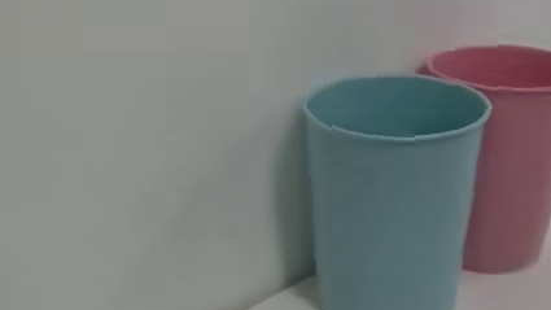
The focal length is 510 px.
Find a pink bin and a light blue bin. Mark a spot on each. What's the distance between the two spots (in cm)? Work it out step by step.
Pink bin: pixel (525, 142), depth ≈ 49.8 cm
Light blue bin: pixel (392, 184), depth ≈ 40.7 cm
Offset across the image ≈ 15.3 cm
Depth offset = 49.8 − 40.7 = 9.1 cm
Total distance = √(offset across the image² + depth offset²) = √(15.3² + 9.1²) = 17.8 cm
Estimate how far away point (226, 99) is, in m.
0.448
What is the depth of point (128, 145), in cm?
41.3
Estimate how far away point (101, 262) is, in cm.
43.7
